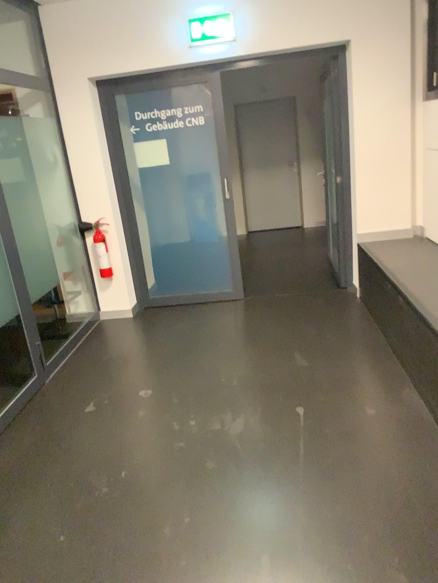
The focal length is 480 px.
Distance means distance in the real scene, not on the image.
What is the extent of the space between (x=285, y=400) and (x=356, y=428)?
18.0 inches

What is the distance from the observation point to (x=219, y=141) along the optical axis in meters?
4.15

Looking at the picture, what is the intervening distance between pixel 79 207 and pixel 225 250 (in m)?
1.34

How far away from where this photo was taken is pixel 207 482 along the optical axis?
2.17m

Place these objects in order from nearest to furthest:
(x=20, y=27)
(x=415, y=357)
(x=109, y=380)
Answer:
1. (x=415, y=357)
2. (x=109, y=380)
3. (x=20, y=27)

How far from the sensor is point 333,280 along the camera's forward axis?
16.3 ft

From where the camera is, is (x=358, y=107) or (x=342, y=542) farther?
(x=358, y=107)

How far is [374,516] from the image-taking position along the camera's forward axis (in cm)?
186

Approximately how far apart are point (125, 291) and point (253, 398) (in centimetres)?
204

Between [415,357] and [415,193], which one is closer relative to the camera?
[415,357]

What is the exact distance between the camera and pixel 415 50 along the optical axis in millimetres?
3648

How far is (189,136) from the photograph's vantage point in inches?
164

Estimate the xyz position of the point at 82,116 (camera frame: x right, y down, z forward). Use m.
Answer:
(-1.12, -1.39, 3.96)

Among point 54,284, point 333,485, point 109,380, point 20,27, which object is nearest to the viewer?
point 333,485

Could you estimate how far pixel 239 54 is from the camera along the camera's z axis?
3.74 m

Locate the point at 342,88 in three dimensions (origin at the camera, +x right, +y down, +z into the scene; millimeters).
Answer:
(993, -1572, 3861)

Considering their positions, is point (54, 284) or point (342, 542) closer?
point (342, 542)

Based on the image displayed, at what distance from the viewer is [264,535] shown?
72.5 inches

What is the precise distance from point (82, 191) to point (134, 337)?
134cm

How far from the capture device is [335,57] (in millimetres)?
3877

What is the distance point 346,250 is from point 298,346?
133 cm

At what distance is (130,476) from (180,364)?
45.8 inches

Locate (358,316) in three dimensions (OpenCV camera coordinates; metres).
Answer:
(1.10, 0.25, 3.81)
